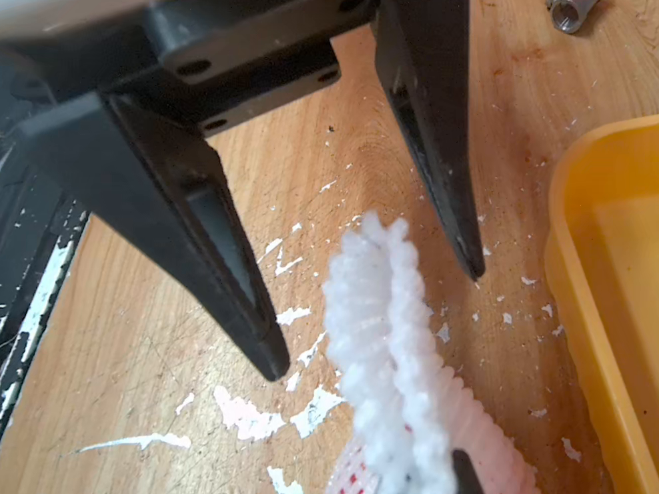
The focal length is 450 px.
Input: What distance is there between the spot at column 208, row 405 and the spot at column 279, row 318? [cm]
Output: 5.0 centimetres.
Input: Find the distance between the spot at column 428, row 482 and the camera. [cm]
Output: 7.7 centimetres.
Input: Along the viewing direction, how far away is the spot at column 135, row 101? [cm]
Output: 12.0 centimetres.
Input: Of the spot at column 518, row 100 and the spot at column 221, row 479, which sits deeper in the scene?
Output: The spot at column 518, row 100.
